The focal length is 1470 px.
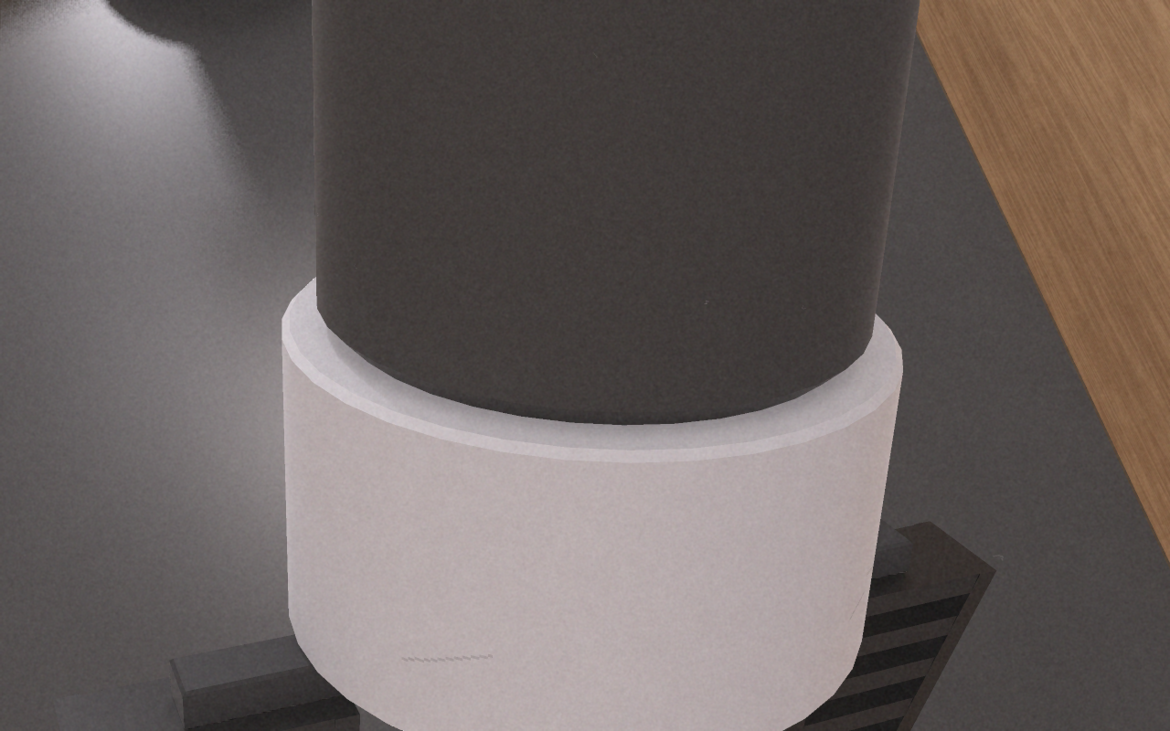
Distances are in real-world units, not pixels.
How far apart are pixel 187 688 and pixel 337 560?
2.9 cm

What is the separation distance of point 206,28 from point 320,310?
0.42 meters

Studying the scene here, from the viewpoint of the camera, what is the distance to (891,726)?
0.25 m

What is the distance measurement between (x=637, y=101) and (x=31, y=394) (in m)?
0.37

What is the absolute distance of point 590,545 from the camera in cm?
16.7

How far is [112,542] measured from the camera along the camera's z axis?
0.44 m

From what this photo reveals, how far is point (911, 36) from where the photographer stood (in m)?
0.17

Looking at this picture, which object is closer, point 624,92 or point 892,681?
point 624,92

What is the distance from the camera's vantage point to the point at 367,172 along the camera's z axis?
0.17 m

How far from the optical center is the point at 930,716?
410 millimetres

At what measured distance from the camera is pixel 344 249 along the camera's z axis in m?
0.17

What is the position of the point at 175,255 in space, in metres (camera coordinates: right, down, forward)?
(-0.140, -0.038, 0.504)

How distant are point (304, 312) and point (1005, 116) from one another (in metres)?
0.92

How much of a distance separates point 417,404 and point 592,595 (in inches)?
1.19

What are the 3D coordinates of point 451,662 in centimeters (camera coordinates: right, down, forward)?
(-1.6, 3.6, 17.7)

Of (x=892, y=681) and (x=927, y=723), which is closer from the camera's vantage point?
(x=892, y=681)

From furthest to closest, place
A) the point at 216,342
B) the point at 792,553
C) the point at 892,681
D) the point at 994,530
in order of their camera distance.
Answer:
the point at 216,342 > the point at 994,530 > the point at 892,681 > the point at 792,553

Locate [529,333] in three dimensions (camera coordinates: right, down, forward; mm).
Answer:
(-6, -4, 163)

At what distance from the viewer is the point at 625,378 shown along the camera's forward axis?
164mm

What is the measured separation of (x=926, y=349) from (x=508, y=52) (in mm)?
353

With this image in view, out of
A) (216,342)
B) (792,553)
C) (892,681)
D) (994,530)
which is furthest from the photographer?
(216,342)

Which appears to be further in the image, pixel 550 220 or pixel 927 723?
pixel 927 723

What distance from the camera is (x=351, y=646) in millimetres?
186
